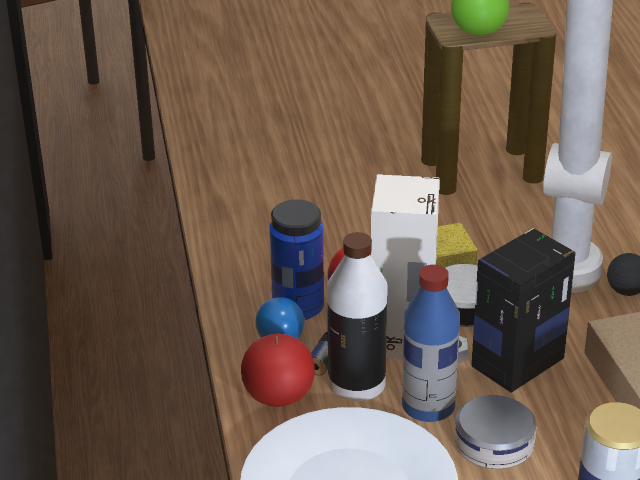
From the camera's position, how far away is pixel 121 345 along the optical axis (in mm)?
2831

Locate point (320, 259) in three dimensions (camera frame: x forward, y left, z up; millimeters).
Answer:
(1747, -1, -23)

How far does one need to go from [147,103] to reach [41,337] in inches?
33.10

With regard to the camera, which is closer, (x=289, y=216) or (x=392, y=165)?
(x=289, y=216)

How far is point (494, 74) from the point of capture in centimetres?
226.0

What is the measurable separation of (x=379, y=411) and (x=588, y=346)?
26.4 centimetres

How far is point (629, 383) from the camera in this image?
1.618m

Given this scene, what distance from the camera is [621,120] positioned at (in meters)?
2.148

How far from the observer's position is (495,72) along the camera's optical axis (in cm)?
226.5

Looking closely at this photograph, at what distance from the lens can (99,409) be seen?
2686 millimetres

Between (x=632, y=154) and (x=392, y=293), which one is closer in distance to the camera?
(x=392, y=293)

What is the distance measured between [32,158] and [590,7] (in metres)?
1.578

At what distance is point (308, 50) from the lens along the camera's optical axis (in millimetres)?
2327

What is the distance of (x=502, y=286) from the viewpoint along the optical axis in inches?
63.49

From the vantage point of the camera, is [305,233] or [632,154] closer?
[305,233]

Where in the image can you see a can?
(495, 432)

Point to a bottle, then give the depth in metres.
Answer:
(357,323), 1.605 metres

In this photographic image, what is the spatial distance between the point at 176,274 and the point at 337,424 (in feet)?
4.690

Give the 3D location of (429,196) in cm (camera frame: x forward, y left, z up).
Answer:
(163.1, -11.8, 4.7)
